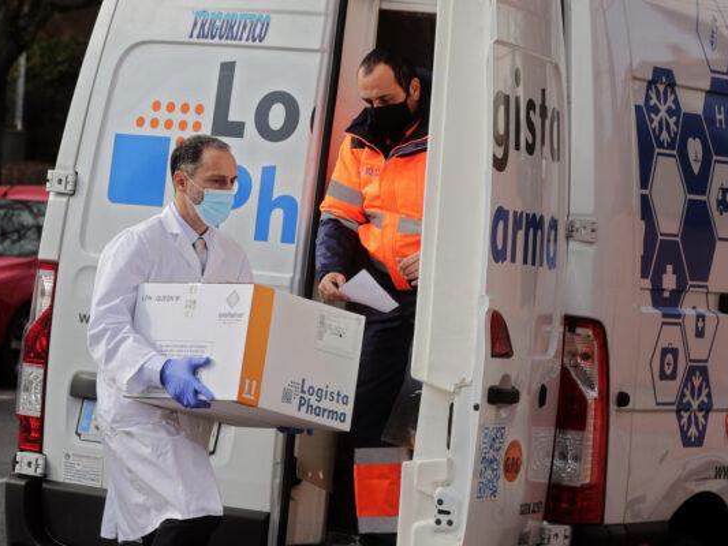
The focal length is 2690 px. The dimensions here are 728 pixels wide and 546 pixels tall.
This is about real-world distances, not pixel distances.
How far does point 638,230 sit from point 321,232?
1721 mm

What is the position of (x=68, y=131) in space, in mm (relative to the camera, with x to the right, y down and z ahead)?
(-1054, -505, 9593)

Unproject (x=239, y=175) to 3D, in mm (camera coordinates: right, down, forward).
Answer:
(-428, -336, 9253)

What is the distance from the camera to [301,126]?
9195mm

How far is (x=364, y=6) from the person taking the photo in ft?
31.9

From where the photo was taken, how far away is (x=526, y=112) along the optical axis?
25.3 ft

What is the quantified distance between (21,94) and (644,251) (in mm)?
54248

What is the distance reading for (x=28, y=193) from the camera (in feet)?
84.1

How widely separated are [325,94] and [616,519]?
194 cm

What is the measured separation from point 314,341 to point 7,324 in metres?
15.6

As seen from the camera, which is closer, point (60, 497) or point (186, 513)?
point (186, 513)

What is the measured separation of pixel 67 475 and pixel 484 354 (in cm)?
248

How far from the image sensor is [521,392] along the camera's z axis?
7658mm

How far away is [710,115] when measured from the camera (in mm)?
8982

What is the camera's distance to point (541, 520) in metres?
8.05

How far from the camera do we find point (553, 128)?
26.1 ft

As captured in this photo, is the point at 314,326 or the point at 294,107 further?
the point at 294,107

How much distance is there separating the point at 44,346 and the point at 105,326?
175 centimetres

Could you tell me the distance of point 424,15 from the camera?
37.9 feet

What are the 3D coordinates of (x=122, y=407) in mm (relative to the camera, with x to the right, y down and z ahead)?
(-706, 393, 7843)
